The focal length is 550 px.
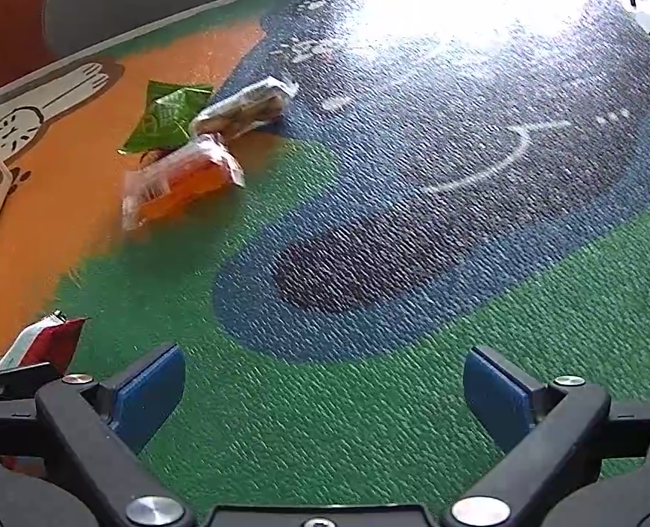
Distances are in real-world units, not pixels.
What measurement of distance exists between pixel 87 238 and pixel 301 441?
185mm

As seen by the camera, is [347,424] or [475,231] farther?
[475,231]

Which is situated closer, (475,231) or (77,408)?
(77,408)

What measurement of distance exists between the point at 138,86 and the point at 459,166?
0.946 ft

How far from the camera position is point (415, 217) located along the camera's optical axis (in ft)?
0.741

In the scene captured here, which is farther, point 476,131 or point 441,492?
point 476,131

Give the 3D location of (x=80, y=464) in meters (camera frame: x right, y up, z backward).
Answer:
(-0.033, -0.028, -0.067)

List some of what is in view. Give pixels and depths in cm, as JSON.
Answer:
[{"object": "patterned table mat", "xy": [527, 308], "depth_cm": 18.1}]

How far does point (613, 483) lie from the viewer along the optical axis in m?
0.060

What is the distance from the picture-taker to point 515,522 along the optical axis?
0.188 ft

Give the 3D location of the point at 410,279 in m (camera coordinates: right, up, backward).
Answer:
(0.032, -0.006, -0.206)

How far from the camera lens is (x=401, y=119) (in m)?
0.272

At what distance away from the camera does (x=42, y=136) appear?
420 mm

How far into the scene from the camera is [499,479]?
2.60 inches

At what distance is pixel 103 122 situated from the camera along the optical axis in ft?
1.284

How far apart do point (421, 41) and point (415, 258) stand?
0.562ft

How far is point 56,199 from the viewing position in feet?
1.102

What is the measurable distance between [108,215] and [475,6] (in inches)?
10.54
